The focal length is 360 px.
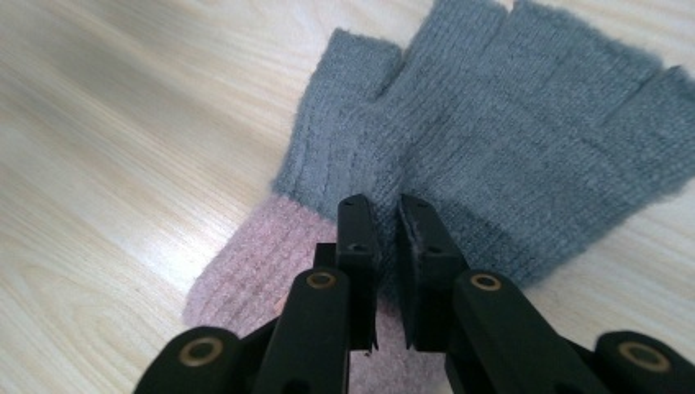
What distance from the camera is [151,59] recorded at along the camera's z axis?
0.591 feet

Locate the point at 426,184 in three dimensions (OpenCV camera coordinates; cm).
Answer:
(2.2, -0.3, 9.6)

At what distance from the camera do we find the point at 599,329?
0.127 meters

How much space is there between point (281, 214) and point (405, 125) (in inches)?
1.66

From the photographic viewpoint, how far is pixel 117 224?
17.3 cm

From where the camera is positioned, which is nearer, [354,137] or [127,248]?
[354,137]

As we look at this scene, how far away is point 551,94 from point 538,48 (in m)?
0.014

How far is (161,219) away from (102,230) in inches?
1.32

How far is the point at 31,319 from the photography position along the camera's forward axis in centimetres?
17.6

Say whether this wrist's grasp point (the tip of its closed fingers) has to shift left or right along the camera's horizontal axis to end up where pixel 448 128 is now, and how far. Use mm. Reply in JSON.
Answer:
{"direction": "right", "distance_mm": 19}

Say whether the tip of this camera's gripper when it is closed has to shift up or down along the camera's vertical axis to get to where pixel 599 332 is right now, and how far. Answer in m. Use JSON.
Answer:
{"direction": "down", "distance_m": 0.042}

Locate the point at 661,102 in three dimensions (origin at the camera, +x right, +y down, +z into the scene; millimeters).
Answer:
(79, -24, 89)

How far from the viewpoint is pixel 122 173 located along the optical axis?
0.577ft

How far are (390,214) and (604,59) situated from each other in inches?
2.74

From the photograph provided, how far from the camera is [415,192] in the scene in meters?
0.096

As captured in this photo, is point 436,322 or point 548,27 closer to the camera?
point 436,322

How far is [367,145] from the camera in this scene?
0.314 feet

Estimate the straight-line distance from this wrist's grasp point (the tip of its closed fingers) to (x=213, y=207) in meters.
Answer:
0.086

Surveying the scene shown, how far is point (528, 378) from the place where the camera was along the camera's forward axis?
46 mm

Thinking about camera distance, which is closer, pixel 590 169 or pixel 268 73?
pixel 590 169

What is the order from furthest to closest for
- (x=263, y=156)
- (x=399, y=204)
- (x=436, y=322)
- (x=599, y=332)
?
(x=263, y=156), (x=599, y=332), (x=399, y=204), (x=436, y=322)

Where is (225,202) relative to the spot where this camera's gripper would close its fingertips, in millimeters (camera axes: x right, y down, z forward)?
(-64, -4, 50)

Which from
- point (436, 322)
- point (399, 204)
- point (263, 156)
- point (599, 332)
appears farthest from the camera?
point (263, 156)

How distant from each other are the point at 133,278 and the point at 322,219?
122 millimetres

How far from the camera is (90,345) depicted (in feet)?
0.550

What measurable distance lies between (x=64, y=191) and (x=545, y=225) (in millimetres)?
216

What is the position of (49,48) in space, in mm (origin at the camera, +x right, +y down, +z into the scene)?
(-164, -82, 195)
